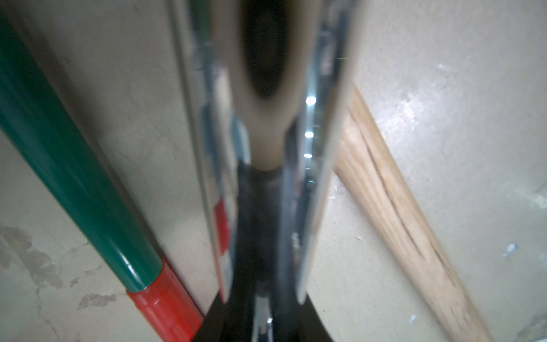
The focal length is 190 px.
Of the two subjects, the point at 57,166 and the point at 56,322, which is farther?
the point at 56,322

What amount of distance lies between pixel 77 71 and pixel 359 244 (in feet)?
0.604

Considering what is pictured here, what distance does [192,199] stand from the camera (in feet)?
0.389

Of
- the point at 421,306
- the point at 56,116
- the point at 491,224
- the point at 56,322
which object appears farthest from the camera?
the point at 56,322

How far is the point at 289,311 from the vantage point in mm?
64

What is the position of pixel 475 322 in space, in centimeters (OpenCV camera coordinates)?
(14.1, 9.8, 12.8)

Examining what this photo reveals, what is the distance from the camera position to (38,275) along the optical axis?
15.1 centimetres

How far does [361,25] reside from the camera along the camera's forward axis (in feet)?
0.269

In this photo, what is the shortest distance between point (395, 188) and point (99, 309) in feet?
0.795

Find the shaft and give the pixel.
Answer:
(266, 133)

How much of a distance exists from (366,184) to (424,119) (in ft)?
0.144

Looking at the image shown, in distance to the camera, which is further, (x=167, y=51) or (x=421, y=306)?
(x=421, y=306)

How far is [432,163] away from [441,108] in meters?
0.028

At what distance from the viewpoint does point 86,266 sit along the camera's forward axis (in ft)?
0.475

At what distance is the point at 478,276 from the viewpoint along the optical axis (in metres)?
0.133

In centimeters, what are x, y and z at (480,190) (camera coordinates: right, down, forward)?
(12.4, 1.3, 10.9)

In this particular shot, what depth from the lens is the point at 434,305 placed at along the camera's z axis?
125 millimetres

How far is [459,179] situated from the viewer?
0.351 ft
